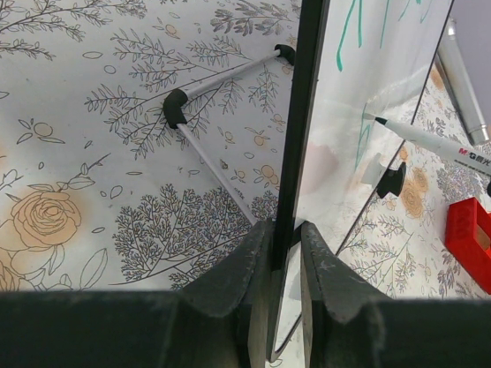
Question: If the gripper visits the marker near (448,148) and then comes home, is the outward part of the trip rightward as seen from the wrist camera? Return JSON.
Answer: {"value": "yes"}

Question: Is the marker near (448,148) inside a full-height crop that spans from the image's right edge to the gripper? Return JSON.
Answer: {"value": "yes"}

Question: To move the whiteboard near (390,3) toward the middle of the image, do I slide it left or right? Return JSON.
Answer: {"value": "left"}

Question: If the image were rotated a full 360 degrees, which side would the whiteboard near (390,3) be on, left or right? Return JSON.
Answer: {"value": "right"}

